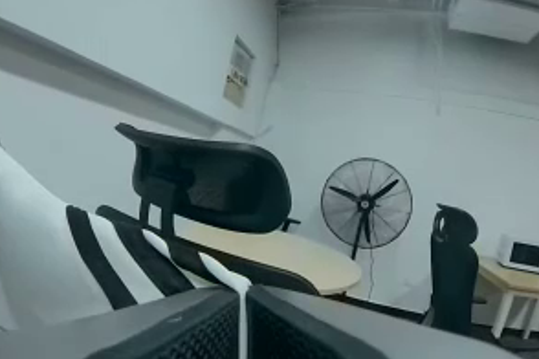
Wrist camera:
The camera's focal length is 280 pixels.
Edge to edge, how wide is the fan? 0.82m
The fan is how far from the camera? 2.27m
